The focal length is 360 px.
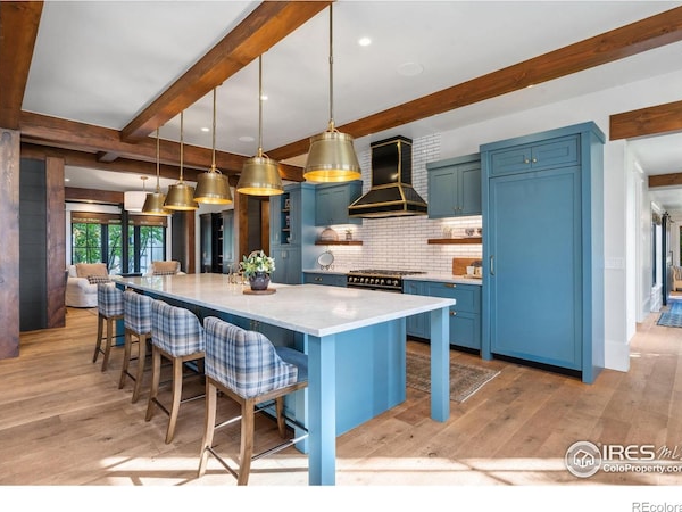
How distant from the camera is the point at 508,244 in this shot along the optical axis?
3840 mm

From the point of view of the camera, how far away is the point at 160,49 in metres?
2.91

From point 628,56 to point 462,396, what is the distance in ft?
9.67

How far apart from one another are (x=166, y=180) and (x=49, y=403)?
665cm

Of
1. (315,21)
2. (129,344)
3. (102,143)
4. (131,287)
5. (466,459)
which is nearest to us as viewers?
(466,459)

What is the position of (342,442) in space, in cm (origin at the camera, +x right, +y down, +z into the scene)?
(1, 119, 233)

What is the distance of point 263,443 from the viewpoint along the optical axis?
90.8 inches

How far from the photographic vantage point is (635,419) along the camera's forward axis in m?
2.59

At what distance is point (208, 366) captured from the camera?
6.62ft

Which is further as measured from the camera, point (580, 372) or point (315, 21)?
point (580, 372)

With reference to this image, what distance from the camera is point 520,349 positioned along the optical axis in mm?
3758

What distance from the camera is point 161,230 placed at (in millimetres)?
11610

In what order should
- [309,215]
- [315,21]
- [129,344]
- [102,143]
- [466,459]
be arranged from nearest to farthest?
[466,459], [315,21], [129,344], [102,143], [309,215]

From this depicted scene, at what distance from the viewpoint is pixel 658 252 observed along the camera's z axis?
364 inches

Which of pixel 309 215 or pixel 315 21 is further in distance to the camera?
pixel 309 215

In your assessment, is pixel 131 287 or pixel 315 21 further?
pixel 131 287

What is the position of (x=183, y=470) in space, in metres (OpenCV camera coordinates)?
(-0.88, 1.20, 2.03)

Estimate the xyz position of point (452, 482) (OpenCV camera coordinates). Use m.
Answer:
(0.59, 1.19, 1.91)

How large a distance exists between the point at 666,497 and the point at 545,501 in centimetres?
47

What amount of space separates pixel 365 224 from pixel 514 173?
8.61 feet

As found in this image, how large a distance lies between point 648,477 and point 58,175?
7.57 meters

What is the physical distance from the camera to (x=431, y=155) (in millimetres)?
5098

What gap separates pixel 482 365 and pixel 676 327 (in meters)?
4.25
